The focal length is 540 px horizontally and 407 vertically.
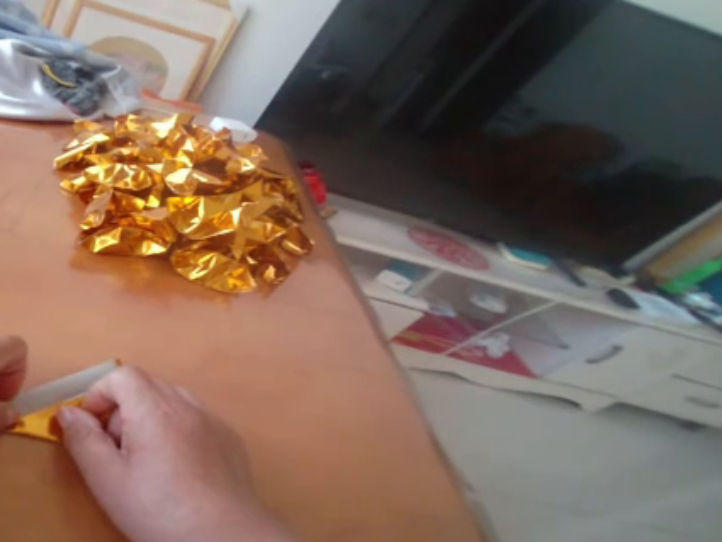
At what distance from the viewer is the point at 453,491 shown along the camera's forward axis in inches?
18.07

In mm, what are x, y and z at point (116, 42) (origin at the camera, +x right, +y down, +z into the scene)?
(-596, -809, 1298)

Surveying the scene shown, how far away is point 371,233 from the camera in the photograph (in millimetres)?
1674

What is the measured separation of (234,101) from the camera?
140.0 cm

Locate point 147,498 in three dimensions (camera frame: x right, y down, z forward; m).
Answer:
(-0.094, 0.144, 0.246)

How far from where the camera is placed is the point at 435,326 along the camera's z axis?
2.208 m

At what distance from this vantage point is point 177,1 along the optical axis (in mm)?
1297

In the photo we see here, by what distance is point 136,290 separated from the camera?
481 mm

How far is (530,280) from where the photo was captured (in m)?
1.886

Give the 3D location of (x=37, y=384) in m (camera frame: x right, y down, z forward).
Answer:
(-0.189, 0.098, 0.297)

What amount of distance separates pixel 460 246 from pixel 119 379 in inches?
64.40

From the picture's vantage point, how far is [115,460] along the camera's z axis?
0.853 feet

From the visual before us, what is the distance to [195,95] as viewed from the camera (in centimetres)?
143.4
